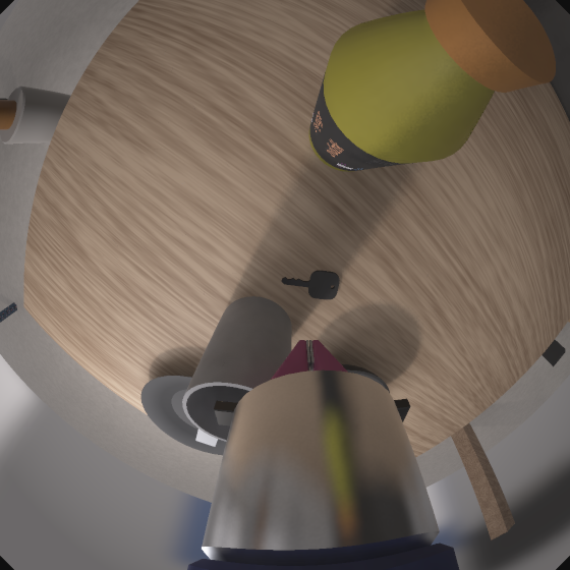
The camera is separated from the bottle seen at column 419, row 86 by 0.04 meters.
The key seen at column 318, row 284 sits 0.23 meters from the camera.
Looking through the camera, the mug seen at column 237, row 359 is about 0.15 meters away.
The surface at column 52, row 281 is at a depth of 0.24 meters.
The depth of the surface at column 272, row 187 is 0.20 meters.
Relative to the camera, the surface at column 406, row 187 sits at a depth of 0.19 meters.
In camera coordinates, the surface at column 211, row 345 has a depth of 0.18 meters.
